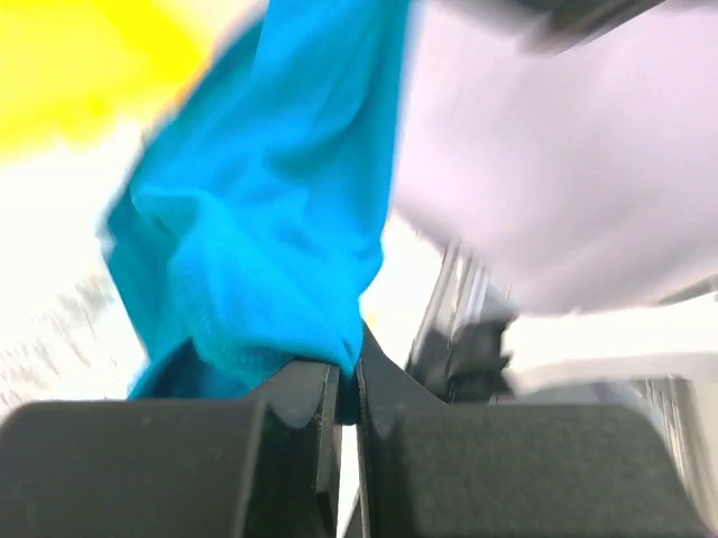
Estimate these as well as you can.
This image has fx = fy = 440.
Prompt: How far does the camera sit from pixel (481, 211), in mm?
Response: Approximately 702 millimetres.

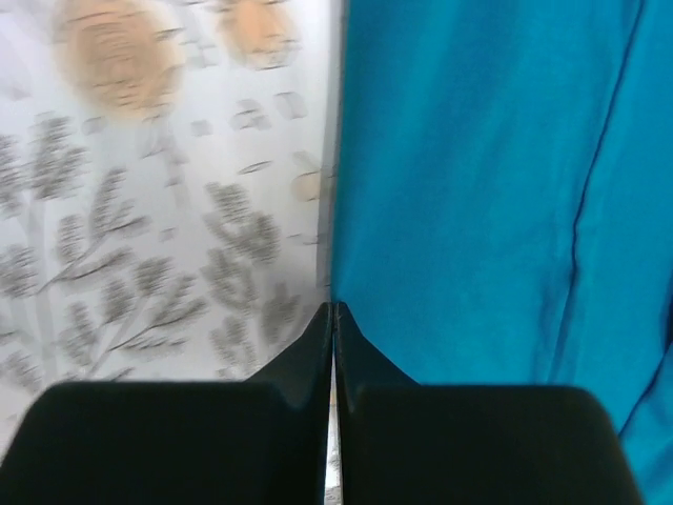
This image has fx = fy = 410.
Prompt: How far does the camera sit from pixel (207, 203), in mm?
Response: Approximately 131 millimetres.

